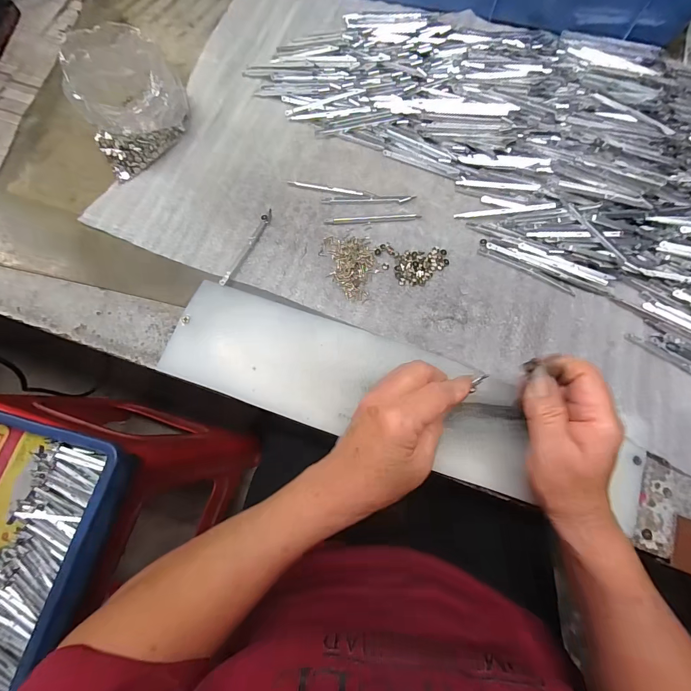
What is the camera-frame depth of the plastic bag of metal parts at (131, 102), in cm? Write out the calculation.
Opposite edges: (71, 31), (152, 163)
Physical span across the line of sight ≈ 15.4 cm
Span in pixels = √((152 - 71)² + (163 - 31)²) = 155 px
Focal length ≈ 370 px
Distance = focal length · physical span / span in pixels = 370 · 15.4 / 155 = 36.8 cm
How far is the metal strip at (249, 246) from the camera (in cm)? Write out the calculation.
Opposite edges: (272, 210), (222, 286)
Physical span across the line of sight ≈ 8.7 cm
Span in pixels = √((272 - 222)² + (286 - 210)²) = 91 px
Distance = focal length · physical span / span in pixels = 370 · 8.7 / 91 = 35.4 cm
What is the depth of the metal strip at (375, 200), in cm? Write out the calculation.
Opposite edges: (323, 201), (414, 199)
Physical span across the line of sight ≈ 9.1 cm
Span in pixels = √((414 - 323)² + (201 - 199)²) = 91 px
Distance = focal length · physical span / span in pixels = 370 · 9.1 / 91 = 37.0 cm
